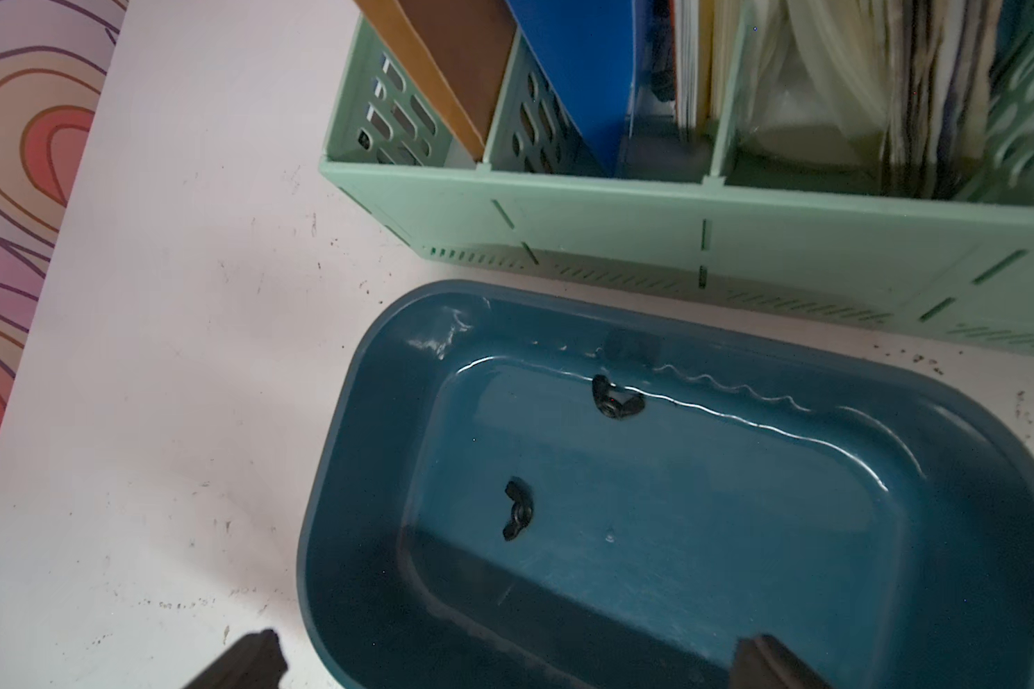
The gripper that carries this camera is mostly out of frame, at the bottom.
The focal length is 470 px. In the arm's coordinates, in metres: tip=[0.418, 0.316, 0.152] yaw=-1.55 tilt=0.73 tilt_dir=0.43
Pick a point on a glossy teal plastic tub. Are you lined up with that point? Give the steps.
Glossy teal plastic tub: at (810, 500)
Going straight down, the gripper lands at: (614, 571)
Gap right in the picture ~ 0.083 m
Gap up in the picture ~ 0.031 m
Picture right, in the arm's axes = (cos(yaw), sin(yaw)) = (cos(-1.55), sin(-1.55)) = (0.021, -1.000)
Picture up, in the arm's axes = (-sin(yaw), cos(yaw)) = (1.000, 0.021)
Move = gap right * picture right + gap up * picture up = 0.083 * (0.021, -1.000) + 0.031 * (1.000, 0.021) = (0.033, -0.082) m
New position = tip + move = (0.418, 0.316) + (0.033, -0.082) = (0.451, 0.234) m
Distance to move = sqrt(0.033**2 + (-0.082)**2) = 0.088 m
Lined up (within 0.02 m)? 0.088 >= 0.02, so no
